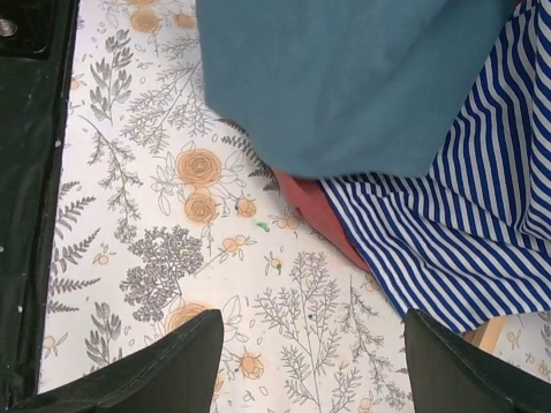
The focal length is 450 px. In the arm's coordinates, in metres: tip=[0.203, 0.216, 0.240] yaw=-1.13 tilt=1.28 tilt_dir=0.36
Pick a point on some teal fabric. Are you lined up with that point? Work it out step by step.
Teal fabric: at (345, 77)
Where the gripper would land if lowered straight down: (243, 396)
Error right in the image ≈ 0.048 m
Error up in the image ≈ 0.213 m
Image right, in the arm's axes = (cos(yaw), sin(yaw)) = (cos(-1.13), sin(-1.13)) = (0.427, -0.904)
Image up, in the arm's axes = (-sin(yaw), cos(yaw)) = (0.904, 0.427)
Move = error right × image right + error up × image up = 0.048 × (0.427, -0.904) + 0.213 × (0.904, 0.427) = (0.213, 0.048) m
New position = tip + move = (0.203, 0.216) + (0.213, 0.048) = (0.416, 0.264) m
Length of the move = √(0.213² + 0.048²) = 0.218 m
Lined up (within 0.02 m)? 0.218 ≥ 0.02, so no
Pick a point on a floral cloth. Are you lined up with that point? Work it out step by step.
Floral cloth: at (175, 227)
Where the gripper would land if lowered straight down: (243, 396)
Error right in the image ≈ -0.066 m
Error up in the image ≈ 0.136 m
Image right, in the arm's axes = (cos(yaw), sin(yaw)) = (cos(-1.13), sin(-1.13)) = (0.427, -0.904)
Image up, in the arm's axes = (-sin(yaw), cos(yaw)) = (0.904, 0.427)
Move = error right × image right + error up × image up = -0.066 × (0.427, -0.904) + 0.136 × (0.904, 0.427) = (0.095, 0.118) m
New position = tip + move = (0.203, 0.216) + (0.095, 0.118) = (0.298, 0.334) m
Length of the move = √(0.095² + 0.118²) = 0.151 m
Lined up (within 0.02 m)? 0.151 ≥ 0.02, so no
